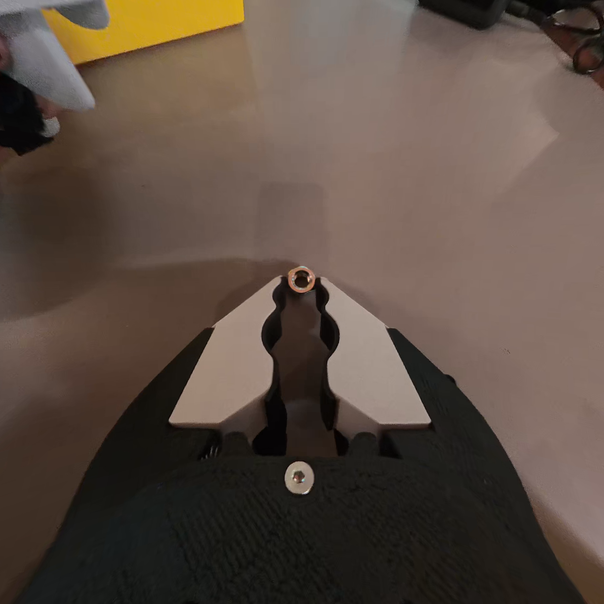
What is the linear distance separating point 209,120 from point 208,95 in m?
0.026

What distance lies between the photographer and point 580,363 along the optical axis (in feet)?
0.475

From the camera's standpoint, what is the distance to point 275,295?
119mm

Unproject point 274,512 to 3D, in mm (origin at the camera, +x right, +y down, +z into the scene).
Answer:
(-5, 38, 45)

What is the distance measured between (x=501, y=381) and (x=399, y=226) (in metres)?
0.108

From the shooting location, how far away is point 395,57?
21.2 centimetres

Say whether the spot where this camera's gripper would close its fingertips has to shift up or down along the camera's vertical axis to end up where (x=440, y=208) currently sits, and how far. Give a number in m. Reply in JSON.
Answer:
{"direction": "up", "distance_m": 0.050}

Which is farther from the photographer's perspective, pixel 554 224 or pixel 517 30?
pixel 517 30

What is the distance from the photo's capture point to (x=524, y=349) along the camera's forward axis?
0.147 metres

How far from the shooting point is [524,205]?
174 millimetres

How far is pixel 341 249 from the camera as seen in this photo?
6.42 inches

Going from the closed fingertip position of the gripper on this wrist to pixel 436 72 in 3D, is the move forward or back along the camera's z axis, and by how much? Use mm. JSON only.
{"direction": "forward", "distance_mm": 55}

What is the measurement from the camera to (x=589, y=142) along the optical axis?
7.47 inches

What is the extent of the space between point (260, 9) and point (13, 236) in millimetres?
271

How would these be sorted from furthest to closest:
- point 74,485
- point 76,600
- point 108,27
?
point 108,27, point 74,485, point 76,600

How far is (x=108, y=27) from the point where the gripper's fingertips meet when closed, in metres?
0.241

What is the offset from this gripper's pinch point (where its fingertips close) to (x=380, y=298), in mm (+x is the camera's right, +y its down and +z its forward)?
(48, 11, 1)

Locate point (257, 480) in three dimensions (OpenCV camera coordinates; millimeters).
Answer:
(-9, 35, 50)

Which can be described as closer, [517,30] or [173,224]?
[173,224]

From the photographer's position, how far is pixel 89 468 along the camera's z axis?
5.6 cm

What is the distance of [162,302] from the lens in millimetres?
152

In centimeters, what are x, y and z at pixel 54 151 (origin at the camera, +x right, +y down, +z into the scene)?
(-17.6, -10.7, 18.0)

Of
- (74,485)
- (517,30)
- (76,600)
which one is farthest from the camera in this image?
(517,30)

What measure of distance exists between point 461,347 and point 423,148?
145 millimetres

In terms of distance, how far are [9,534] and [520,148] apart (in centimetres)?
37.9

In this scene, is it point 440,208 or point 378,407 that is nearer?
point 378,407

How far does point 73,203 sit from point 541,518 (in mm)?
323
